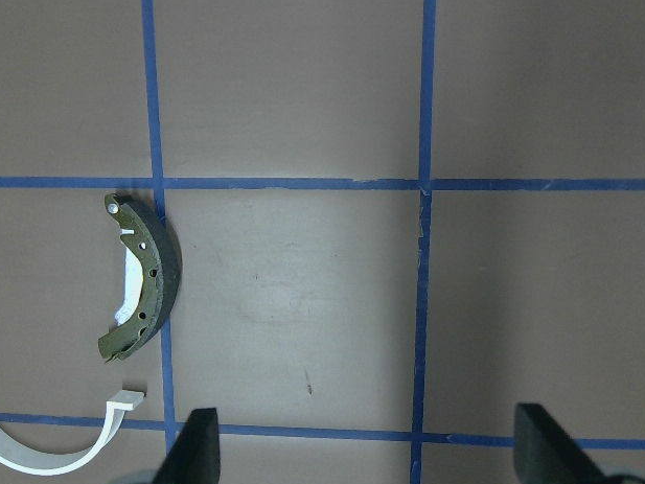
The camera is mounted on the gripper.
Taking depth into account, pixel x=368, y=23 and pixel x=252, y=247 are 21.7 cm apart.
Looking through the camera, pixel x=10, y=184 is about 45.4 cm away.
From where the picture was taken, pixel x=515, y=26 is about 39.6 cm away.
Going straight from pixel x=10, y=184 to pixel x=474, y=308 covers 44.3 cm.
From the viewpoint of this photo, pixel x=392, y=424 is 46.0 cm away.
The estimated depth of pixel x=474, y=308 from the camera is 43.6 cm.
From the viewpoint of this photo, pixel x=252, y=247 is 44.4 cm away.
